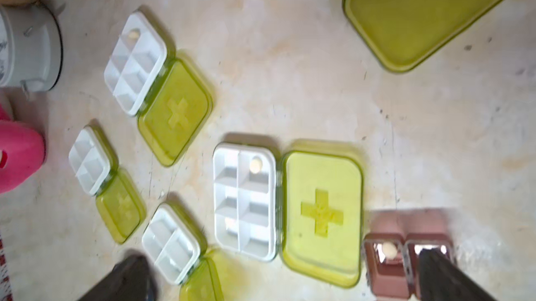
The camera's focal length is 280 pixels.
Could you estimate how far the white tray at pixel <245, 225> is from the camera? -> 0.248 m
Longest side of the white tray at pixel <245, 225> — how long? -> 0.093 m
